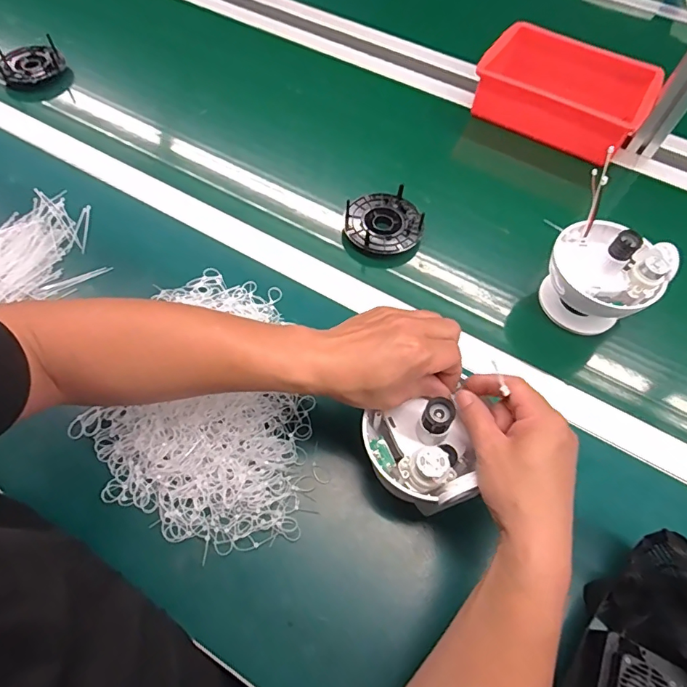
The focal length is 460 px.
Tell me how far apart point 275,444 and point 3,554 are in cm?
21.9

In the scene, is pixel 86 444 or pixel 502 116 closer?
pixel 86 444

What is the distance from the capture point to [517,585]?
285 millimetres

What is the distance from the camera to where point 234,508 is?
41.1cm

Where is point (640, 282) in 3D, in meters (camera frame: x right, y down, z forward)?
(0.306, -0.063, 0.469)

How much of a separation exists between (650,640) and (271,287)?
476 mm

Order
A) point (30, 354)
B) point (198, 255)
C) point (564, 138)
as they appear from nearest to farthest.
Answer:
point (30, 354) < point (198, 255) < point (564, 138)

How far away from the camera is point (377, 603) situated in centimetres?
38.6

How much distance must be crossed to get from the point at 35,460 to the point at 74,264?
0.237 meters

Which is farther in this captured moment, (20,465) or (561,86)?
(561,86)

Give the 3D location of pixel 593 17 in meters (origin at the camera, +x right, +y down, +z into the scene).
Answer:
(0.556, -0.725, 1.012)

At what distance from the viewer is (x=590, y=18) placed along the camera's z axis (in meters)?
1.015

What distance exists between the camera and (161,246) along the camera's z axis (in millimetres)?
559

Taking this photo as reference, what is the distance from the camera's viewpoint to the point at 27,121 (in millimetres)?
713

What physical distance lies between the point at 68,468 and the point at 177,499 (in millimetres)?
114

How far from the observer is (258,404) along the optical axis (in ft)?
1.465

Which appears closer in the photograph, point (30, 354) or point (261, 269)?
point (30, 354)

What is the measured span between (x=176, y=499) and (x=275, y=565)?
106mm

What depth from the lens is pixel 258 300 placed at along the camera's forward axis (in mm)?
528

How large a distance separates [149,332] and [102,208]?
35.1cm

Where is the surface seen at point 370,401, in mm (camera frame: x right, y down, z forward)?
(21, 47, 364)

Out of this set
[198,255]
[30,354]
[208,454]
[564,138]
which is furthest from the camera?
[564,138]

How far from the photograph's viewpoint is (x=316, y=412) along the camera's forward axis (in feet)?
1.541
